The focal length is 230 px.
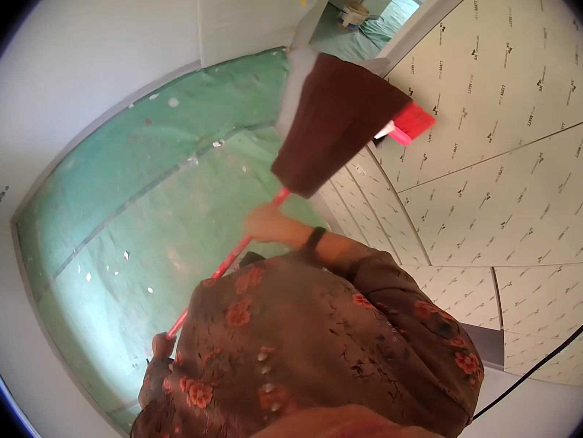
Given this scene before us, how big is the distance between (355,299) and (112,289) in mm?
1630

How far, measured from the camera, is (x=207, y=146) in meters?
1.361

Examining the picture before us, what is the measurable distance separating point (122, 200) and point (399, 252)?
1723mm

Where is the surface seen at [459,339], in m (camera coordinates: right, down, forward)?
(0.161, 0.115, 0.146)

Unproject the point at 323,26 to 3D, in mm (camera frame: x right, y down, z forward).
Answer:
(275, -1829, 1522)

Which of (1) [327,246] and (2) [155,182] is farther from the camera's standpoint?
(2) [155,182]

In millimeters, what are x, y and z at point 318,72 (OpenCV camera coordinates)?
(69, -396, 509)

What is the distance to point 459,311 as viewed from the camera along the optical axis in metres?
0.766

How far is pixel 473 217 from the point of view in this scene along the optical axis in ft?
1.784

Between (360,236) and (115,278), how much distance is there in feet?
5.355

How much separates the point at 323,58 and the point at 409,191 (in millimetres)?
562

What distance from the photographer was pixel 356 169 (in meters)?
0.985

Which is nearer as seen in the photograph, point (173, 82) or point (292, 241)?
point (292, 241)

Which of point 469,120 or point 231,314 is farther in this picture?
point 469,120

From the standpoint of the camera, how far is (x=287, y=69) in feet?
5.148

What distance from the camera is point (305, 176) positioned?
528 mm

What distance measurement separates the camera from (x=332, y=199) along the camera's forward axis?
1.339m

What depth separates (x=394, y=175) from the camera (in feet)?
2.597

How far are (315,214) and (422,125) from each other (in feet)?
3.600

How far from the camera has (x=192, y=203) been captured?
1.318m

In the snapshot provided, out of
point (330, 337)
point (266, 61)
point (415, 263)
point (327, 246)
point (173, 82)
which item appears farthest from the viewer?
point (266, 61)

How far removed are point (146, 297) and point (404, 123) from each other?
5.231 feet

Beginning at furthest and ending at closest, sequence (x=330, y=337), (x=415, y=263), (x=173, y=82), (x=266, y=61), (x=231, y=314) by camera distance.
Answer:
(x=266, y=61)
(x=173, y=82)
(x=415, y=263)
(x=231, y=314)
(x=330, y=337)
